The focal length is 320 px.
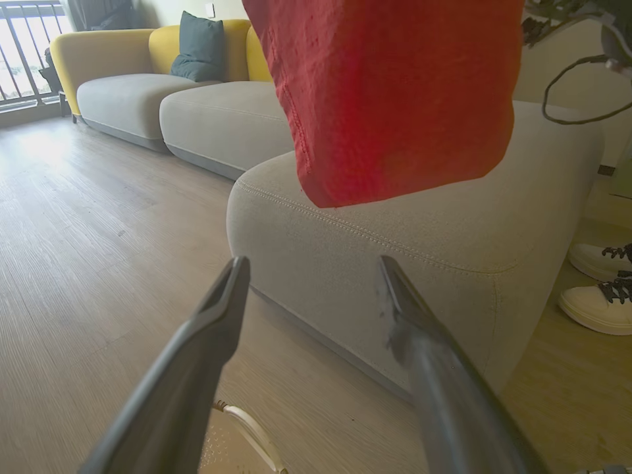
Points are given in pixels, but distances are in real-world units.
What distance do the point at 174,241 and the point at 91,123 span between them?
63.42 inches

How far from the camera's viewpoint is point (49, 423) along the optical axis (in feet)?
1.873

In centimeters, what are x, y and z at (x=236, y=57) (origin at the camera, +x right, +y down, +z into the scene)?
(-43.6, -98.8, 174.7)

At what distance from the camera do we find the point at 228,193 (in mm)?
1330

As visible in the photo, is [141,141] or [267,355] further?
[141,141]

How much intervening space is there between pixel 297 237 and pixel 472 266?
0.885ft

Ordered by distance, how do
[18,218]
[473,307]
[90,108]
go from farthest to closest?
[90,108] > [18,218] > [473,307]

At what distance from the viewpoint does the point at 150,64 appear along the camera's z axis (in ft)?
7.427

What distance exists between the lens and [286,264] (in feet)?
1.925

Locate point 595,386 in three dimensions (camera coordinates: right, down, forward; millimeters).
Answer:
(557, 299, 621)

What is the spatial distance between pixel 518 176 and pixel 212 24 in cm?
174.4

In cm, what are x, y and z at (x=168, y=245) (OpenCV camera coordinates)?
(-46.5, 2.5, 103.1)

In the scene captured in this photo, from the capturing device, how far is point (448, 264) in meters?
0.397

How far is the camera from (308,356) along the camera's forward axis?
688mm

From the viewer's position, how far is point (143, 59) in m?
2.228

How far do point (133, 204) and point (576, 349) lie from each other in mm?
1464

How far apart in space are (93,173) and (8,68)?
6.631 ft

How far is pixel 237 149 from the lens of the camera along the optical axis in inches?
48.66

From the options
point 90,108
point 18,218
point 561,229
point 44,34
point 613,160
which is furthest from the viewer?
point 44,34

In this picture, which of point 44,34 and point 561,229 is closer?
point 561,229

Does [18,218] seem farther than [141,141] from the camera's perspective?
No

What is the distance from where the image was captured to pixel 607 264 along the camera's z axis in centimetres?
83.8

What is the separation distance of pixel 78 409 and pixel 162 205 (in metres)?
0.811
